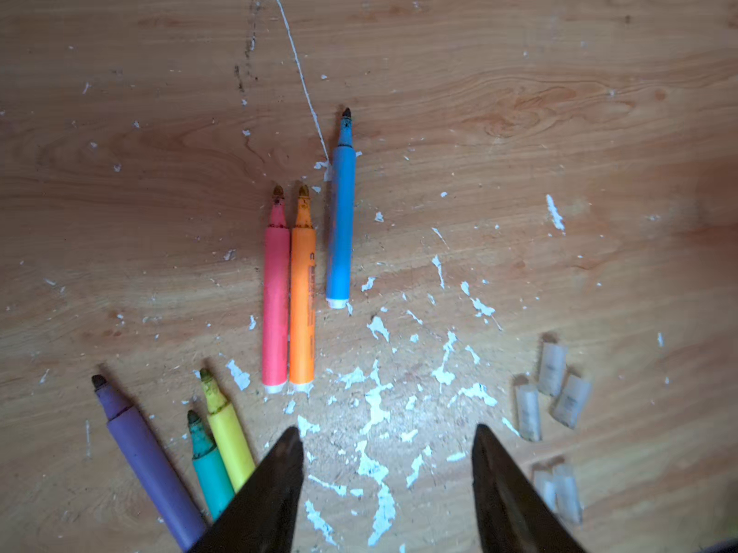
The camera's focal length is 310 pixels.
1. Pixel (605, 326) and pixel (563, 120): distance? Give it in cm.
~15.8 cm.
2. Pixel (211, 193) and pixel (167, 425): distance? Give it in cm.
~14.2 cm.
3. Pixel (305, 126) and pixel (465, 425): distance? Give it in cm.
~23.1 cm.
